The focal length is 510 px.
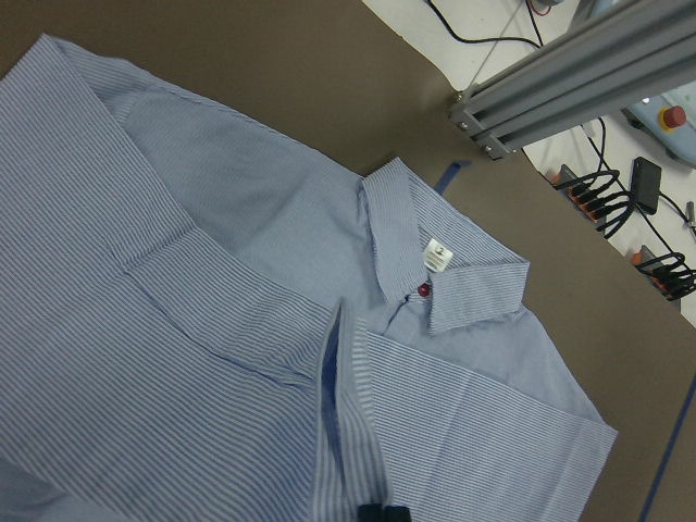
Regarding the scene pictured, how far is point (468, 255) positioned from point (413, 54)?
18.5 cm

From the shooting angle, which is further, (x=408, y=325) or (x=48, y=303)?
(x=408, y=325)

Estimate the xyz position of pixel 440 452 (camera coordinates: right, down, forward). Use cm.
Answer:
(7.8, 16.0, 42.8)

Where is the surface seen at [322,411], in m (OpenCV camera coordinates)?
(-0.010, 0.059, 0.201)

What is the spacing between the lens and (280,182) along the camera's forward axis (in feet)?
1.274

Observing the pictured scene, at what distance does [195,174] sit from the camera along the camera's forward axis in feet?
1.188

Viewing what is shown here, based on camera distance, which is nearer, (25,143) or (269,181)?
(25,143)

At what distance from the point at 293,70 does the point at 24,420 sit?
0.307 m

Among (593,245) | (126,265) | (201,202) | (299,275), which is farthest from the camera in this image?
(593,245)

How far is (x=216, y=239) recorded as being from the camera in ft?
1.193

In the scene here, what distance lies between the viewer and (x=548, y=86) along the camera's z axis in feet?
1.221

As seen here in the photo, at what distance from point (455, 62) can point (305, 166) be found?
305mm

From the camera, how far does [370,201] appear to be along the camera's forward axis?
0.407 meters

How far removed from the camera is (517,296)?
465mm

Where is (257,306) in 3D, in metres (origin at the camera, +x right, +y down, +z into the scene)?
(-0.067, 0.031, 0.372)

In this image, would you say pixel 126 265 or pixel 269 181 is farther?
pixel 269 181

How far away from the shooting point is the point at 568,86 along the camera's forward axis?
14.24 inches

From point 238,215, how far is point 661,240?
1.860 feet

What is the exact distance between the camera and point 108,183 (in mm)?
339

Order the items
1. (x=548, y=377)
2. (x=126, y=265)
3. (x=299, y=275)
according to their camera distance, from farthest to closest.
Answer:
(x=548, y=377), (x=299, y=275), (x=126, y=265)

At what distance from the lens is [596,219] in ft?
2.019

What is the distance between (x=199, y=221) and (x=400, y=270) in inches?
6.54

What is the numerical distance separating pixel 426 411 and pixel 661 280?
412 mm
